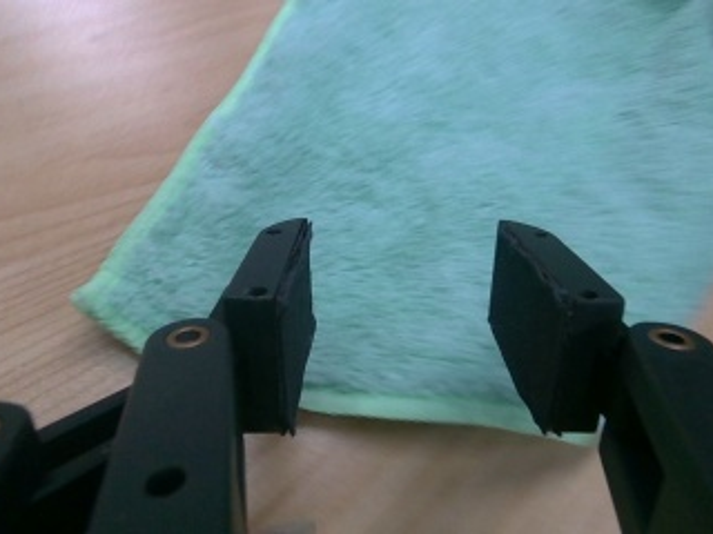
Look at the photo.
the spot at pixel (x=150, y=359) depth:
6.9 cm
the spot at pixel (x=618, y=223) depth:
17.0 cm
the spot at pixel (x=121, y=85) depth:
17.1 cm
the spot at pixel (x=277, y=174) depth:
15.9 cm
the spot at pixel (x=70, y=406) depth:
11.6 cm
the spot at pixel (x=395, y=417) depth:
12.5 cm
